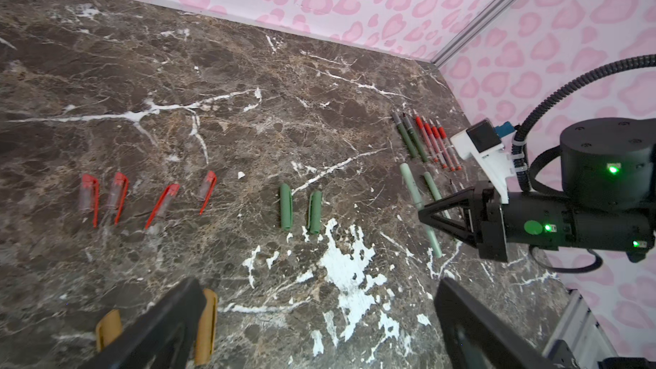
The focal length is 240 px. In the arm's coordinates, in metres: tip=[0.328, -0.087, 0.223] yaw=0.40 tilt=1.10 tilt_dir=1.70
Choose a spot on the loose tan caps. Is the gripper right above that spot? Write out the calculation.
Loose tan caps: pixel (206, 326)
Where the gripper would land: (218, 309)
Offset right in the image ≈ -0.011 m
Offset up in the image ≈ -0.013 m
Image right, in the arm's axes = (cos(yaw), sin(yaw)) = (cos(0.40), sin(0.40)) = (0.921, 0.389)
Image up, in the arm's axes = (-sin(yaw), cos(yaw)) = (-0.389, 0.921)
Move = offset right * image right + offset up * image up = -0.011 * (0.921, 0.389) + (-0.013) * (-0.389, 0.921) = (-0.005, -0.016) m
Goal = tip + move = (0.328, -0.087) + (-0.005, -0.016) = (0.323, -0.103) m
Length of the move = sqrt((-0.005)^2 + (-0.016)^2) = 0.017 m
Lined up (within 0.02 m)? 0.017 < 0.02, so yes
